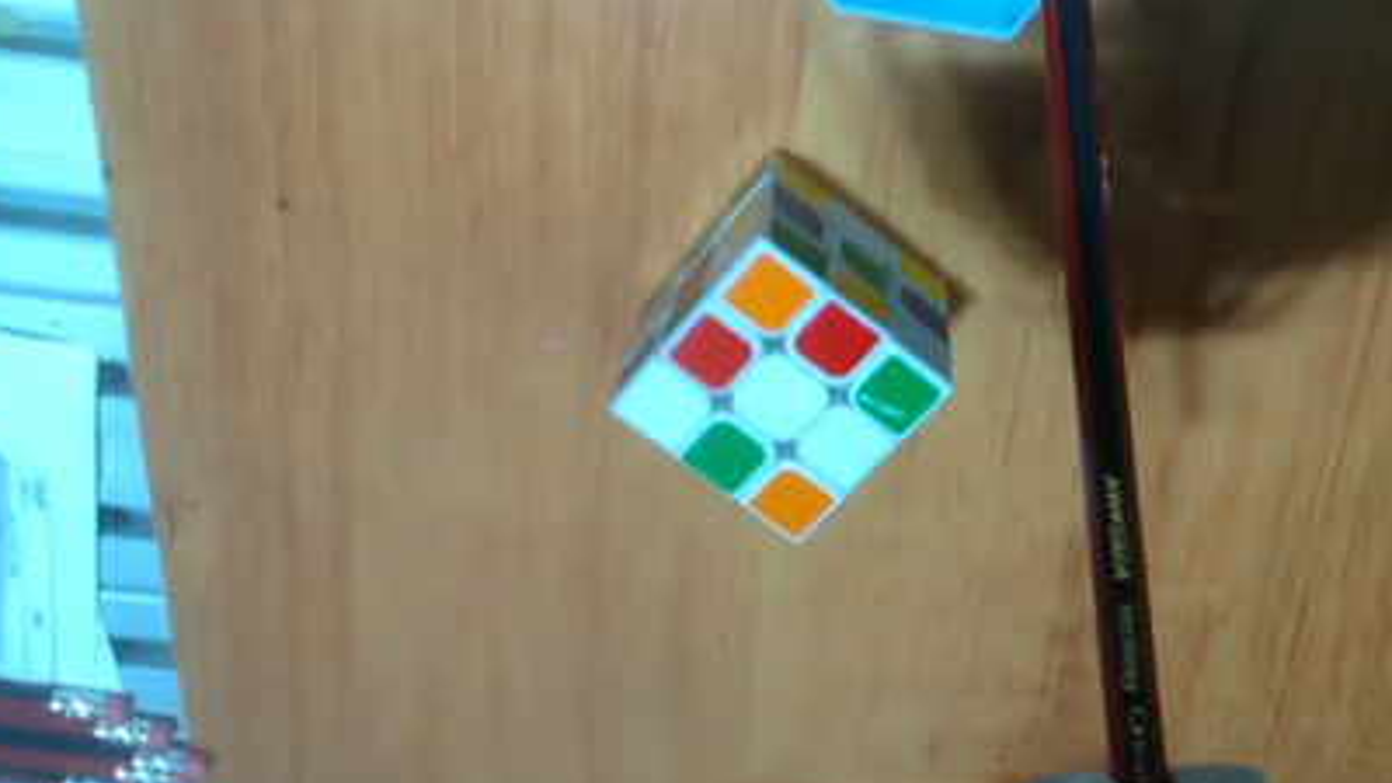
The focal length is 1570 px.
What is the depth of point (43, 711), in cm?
45.9
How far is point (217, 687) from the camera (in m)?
0.460
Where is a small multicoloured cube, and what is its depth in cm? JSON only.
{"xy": [788, 377], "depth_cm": 34.2}
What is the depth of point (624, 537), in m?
0.431
